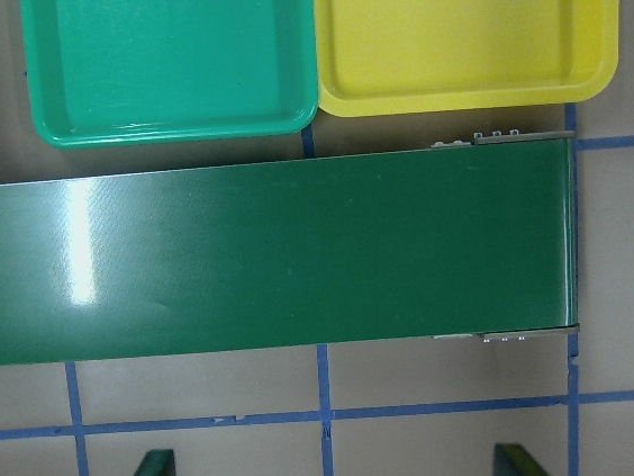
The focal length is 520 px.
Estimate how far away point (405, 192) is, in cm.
41.4
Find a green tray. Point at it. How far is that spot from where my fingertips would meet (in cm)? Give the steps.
Where the fingertips would meet: pixel (330, 458), depth ≈ 16.0 cm
Green tray: pixel (124, 72), depth ≈ 47.0 cm
Forward = object depth − fingertip depth = 47.0 − 16.0 = 31.0 cm
Right of the fingertips ≈ -16.3 cm
Down from the fingertips ≈ -23.5 cm
Total distance = √(forward² + right² + down²) = √(31.0² + (-16.3)² + (-23.5)²) = 42.2 cm
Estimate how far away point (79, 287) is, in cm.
43.1
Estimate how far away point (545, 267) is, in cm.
41.7
